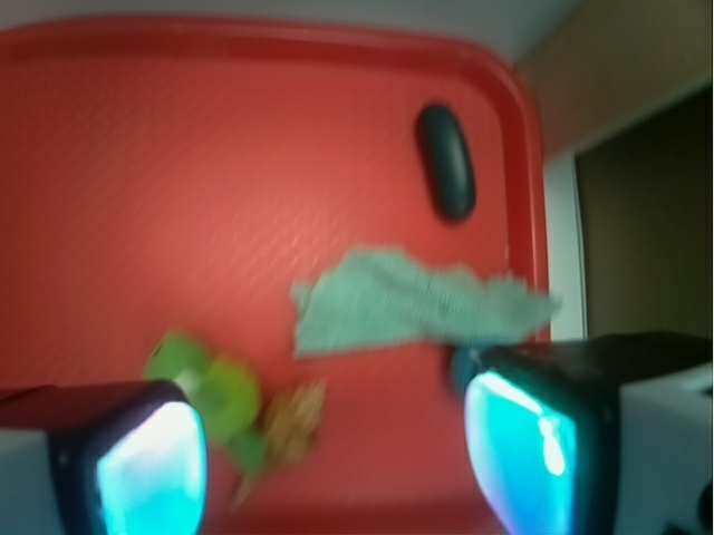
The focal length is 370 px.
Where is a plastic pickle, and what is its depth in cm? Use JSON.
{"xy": [445, 159], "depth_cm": 21.9}
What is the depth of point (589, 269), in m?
0.247
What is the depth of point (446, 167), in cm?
21.9
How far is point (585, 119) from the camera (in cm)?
19.7
